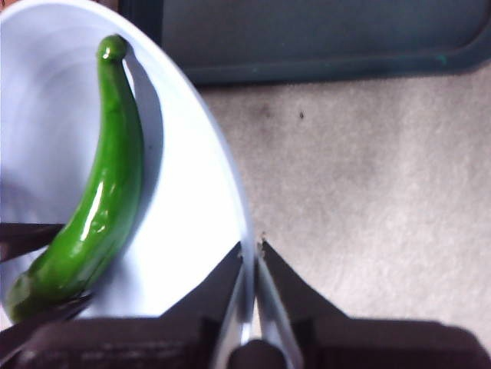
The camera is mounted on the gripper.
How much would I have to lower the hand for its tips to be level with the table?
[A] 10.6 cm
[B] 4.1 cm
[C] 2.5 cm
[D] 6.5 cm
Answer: A
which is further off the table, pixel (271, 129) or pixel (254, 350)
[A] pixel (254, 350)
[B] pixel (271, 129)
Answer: A
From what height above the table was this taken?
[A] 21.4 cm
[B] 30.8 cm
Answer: A
